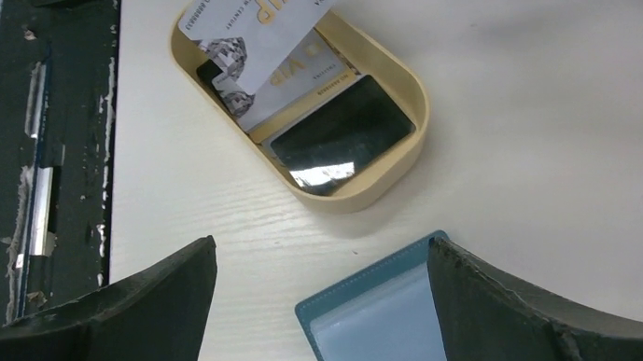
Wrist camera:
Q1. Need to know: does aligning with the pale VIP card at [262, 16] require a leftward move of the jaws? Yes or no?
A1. yes

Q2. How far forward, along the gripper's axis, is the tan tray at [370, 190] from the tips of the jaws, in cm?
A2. Roughly 7.1 cm.

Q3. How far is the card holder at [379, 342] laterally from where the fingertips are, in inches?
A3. Best guess: 1.3 in right.

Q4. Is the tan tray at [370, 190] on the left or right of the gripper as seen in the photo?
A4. My answer: right.

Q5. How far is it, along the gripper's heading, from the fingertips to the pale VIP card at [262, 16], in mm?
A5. I'd say 122 mm.

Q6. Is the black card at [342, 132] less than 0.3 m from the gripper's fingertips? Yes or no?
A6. yes

